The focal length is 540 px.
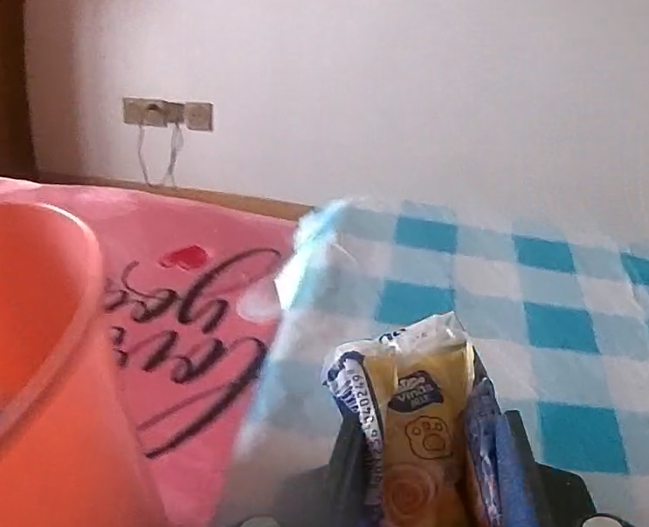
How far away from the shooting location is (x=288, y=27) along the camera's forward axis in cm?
142.3

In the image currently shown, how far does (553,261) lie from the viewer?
1.504 ft

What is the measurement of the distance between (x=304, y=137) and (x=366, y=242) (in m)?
1.173

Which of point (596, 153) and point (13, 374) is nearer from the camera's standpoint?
point (13, 374)

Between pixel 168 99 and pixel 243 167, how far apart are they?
341 millimetres

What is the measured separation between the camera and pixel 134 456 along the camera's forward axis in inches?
9.17

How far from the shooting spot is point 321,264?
1.436 ft

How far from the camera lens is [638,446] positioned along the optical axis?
0.278 metres

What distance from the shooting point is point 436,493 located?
0.110m

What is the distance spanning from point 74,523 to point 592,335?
0.366 meters

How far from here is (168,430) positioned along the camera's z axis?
42.1cm

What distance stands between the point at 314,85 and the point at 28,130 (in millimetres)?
1175

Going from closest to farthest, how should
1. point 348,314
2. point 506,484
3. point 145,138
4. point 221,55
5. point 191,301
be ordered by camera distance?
point 506,484 < point 348,314 < point 191,301 < point 221,55 < point 145,138

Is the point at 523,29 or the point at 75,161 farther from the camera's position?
the point at 75,161

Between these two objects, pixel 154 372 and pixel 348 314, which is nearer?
pixel 348 314

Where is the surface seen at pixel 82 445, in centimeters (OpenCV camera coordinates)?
(-8.5, 5.9, 16.3)

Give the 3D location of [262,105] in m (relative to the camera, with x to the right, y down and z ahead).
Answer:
(-0.198, -0.473, 1.562)

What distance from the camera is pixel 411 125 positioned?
4.856 feet

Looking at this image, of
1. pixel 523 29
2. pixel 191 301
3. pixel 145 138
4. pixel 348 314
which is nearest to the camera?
pixel 348 314

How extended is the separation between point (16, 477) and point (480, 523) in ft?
0.418

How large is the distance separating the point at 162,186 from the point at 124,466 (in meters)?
1.701

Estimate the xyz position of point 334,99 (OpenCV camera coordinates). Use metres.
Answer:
(0.019, -0.470, 1.499)

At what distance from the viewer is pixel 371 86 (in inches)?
57.15
